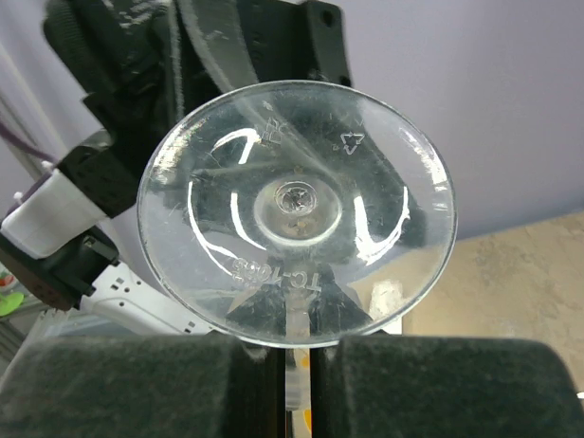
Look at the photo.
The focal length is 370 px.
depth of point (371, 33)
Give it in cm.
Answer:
Roughly 55.9 cm
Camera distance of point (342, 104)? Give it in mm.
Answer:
Roughly 93 mm
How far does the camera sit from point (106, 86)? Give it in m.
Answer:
Roughly 0.220 m
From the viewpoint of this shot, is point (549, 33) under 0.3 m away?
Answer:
No
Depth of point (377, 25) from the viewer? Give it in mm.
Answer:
Roughly 552 mm
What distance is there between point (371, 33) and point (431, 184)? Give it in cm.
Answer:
Roughly 55.7 cm
